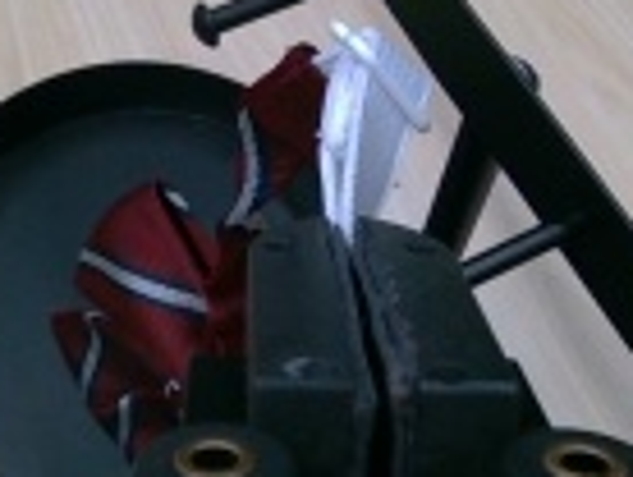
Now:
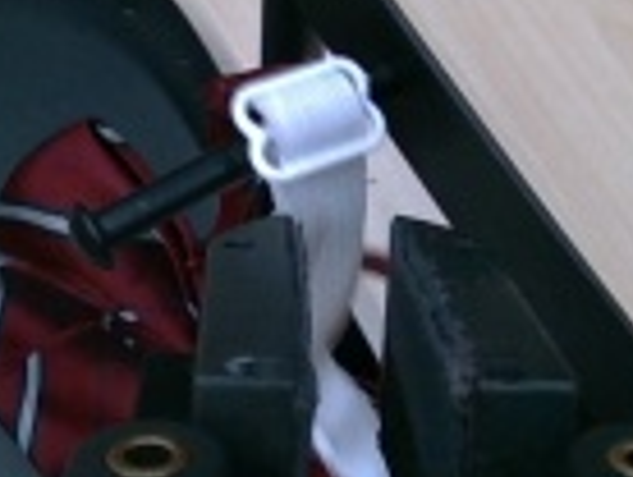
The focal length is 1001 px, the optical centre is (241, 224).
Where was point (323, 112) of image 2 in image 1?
moved
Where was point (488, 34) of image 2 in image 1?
hidden
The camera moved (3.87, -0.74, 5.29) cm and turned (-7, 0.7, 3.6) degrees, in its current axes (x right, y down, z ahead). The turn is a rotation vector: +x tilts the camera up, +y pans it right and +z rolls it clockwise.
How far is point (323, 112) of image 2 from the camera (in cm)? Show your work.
Match in image 1: it moved, so can't triangulate
Depth: about 10.8 cm
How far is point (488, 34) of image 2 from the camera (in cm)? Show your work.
Match in image 1: hidden, so can't triangulate
Depth: about 34.0 cm
